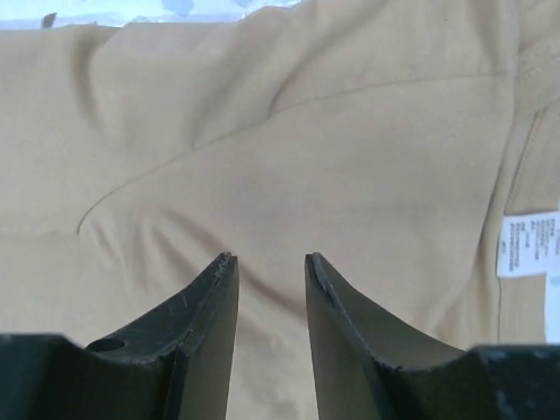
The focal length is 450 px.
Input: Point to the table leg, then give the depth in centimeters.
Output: No table leg in this image.
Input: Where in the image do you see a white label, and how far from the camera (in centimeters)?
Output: (x=527, y=243), 21.6 centimetres
